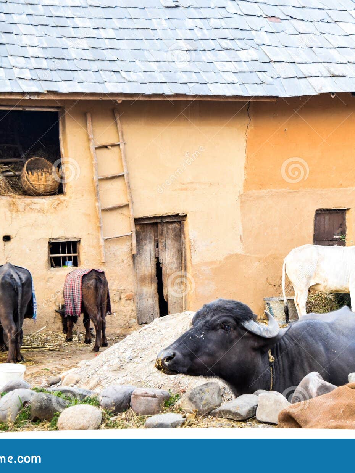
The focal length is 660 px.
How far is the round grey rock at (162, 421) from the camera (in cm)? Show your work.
Endpoints: (145, 420), (185, 420)
Real span: about 34.5 cm
Span in pixels = 185 - 145 = 40 px
Depth = focal length * real span / span in pixels = 660 * 34.5 / 40 = 569.2 cm
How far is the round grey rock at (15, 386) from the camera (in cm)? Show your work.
Endpoints: (0, 390), (30, 385)
Real span: about 32.1 cm
Span in pixels = sqrt((30 - 0)^2 + (390 - 385)^2) = 30 px
Depth = focal length * real span / span in pixels = 660 * 32.1 / 30 = 706.2 cm
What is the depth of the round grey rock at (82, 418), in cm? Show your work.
Endpoints: (58, 417), (102, 416)
Real span: about 38.7 cm
Span in pixels = sqrt((102 - 58)^2 + (417 - 416)^2) = 44 px
Depth = focal length * real span / span in pixels = 660 * 38.7 / 44 = 580.5 cm
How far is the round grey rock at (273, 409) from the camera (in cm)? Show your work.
Endpoints: (257, 403), (290, 403)
Real span: about 29.0 cm
Span in pixels = 290 - 257 = 33 px
Depth = focal length * real span / span in pixels = 660 * 29.0 / 33 = 580.0 cm
